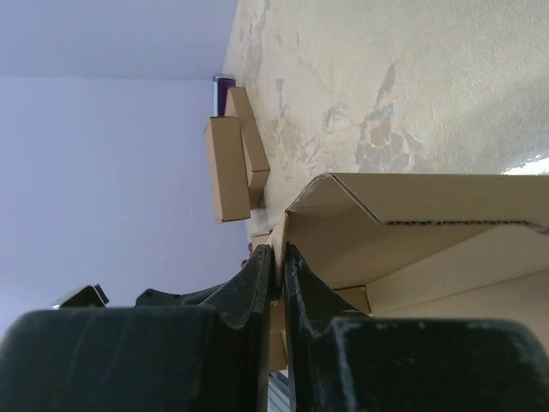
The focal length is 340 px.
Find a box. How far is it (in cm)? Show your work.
Location: (224, 142)
Edge pixels: (220, 117), (233, 219)
Size in pixels = √((233 - 220)² + (219 - 117)²) = 103 px
Real size ≈ 17.7 cm
Distance = focal length × real size / size in pixels = 340 × 17.7 / 103 = 58.4 cm
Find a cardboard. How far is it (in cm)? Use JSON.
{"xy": [444, 245], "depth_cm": 20.9}
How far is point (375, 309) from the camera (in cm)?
29.5
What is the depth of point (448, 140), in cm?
21.5
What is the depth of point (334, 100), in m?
0.342
